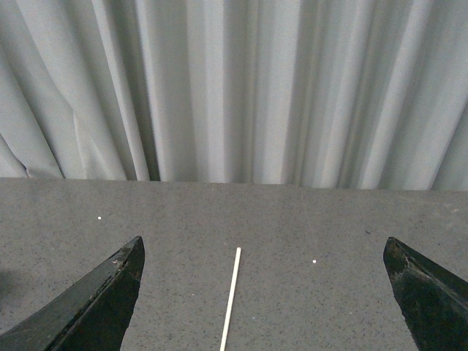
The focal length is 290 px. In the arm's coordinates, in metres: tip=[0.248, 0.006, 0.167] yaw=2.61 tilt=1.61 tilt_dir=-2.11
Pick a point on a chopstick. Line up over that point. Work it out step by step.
Chopstick: at (232, 296)
Going straight down, the gripper lands: below the image
Offset right in the image ≈ -0.016 m
Offset up in the image ≈ 0.211 m
Image right, in the arm's axes = (cos(yaw), sin(yaw)) = (cos(2.61), sin(2.61)) = (-0.862, 0.507)
Image up, in the arm's axes = (-sin(yaw), cos(yaw)) = (-0.507, -0.862)
Move = offset right × image right + offset up × image up = -0.016 × (-0.862, 0.507) + 0.211 × (-0.507, -0.862) = (-0.093, -0.190) m
Goal = tip + move = (0.248, 0.006) + (-0.093, -0.190) = (0.155, -0.184) m
Distance to move = √((-0.093)² + (-0.190)²) = 0.212 m
Already lined up (within 0.02 m)? 0.212 ≥ 0.02, so no
